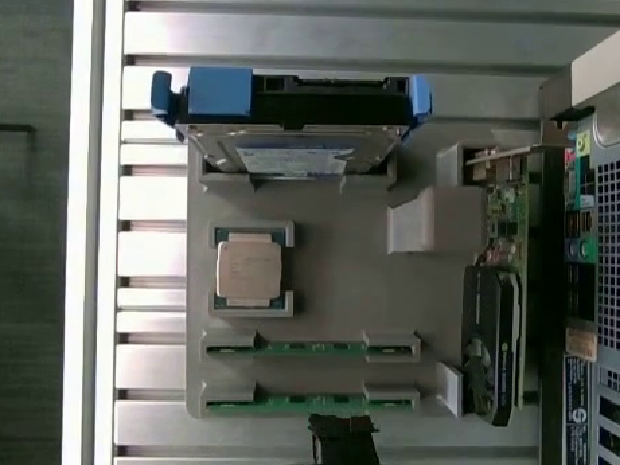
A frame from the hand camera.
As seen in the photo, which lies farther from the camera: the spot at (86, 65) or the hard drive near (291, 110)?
the spot at (86, 65)
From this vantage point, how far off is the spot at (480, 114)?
38.4 cm
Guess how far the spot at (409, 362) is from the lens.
37.0 cm
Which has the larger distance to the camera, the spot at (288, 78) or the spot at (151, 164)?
the spot at (151, 164)
